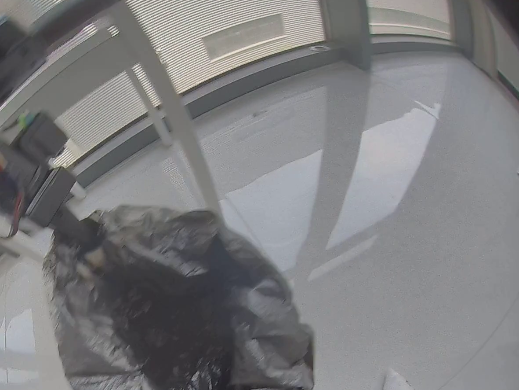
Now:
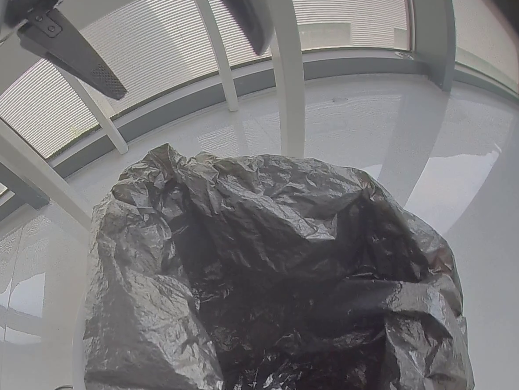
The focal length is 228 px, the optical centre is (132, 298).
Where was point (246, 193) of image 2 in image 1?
[143, 252]
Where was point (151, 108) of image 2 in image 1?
[99, 155]
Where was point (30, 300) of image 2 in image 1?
[23, 339]
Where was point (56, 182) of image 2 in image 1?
[31, 246]
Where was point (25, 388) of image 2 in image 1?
out of view
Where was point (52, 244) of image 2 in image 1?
[35, 288]
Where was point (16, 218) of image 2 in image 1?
out of view
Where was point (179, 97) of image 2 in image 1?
[121, 141]
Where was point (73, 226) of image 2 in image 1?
hidden
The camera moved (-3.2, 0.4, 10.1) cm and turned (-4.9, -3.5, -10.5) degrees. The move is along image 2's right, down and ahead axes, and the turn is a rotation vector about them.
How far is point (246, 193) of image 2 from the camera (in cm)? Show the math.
Match in image 1: (143, 252)
Lens distortion: too large to triangulate
Depth ≈ 11.5 cm
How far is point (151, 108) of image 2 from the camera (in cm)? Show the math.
Match in image 1: (99, 155)
Lens distortion: too large to triangulate
Depth ≈ 52.9 cm
